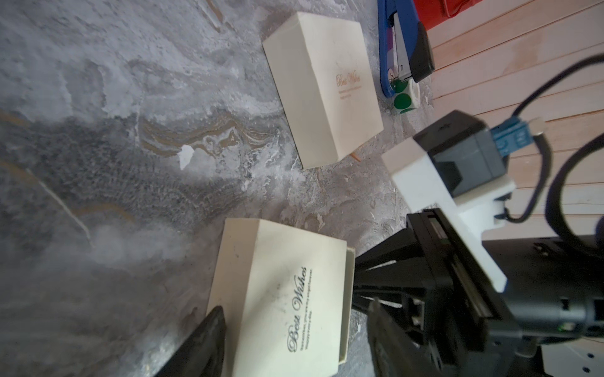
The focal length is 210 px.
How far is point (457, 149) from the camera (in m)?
0.10
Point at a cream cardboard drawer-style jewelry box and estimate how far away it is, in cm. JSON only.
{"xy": [315, 51], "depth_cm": 13.8}
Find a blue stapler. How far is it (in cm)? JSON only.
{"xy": [405, 50], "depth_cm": 28.4}
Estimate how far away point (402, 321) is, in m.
0.15
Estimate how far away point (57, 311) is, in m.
0.08
